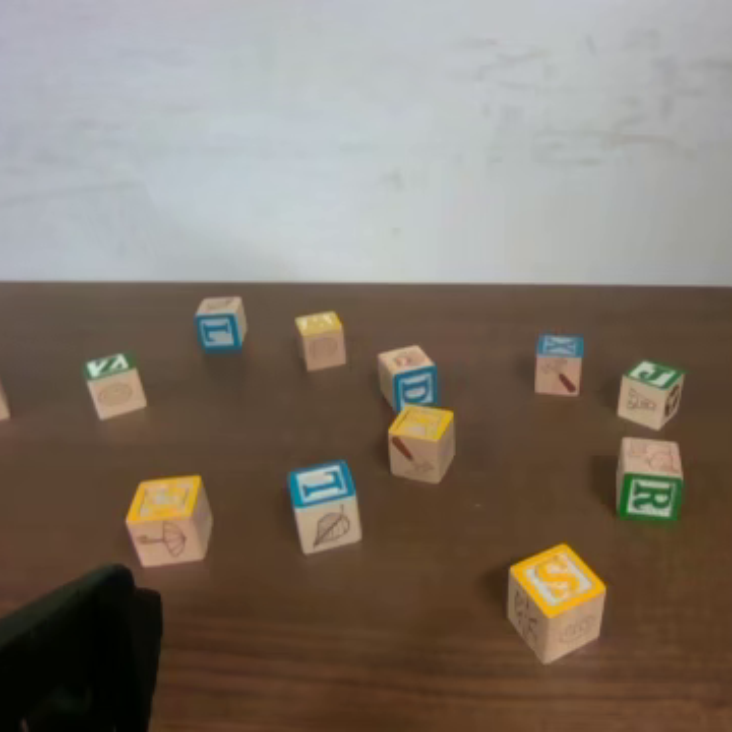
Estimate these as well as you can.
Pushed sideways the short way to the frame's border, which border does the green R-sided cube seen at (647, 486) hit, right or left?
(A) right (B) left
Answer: A
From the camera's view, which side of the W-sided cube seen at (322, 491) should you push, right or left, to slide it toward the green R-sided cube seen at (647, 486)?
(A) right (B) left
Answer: B
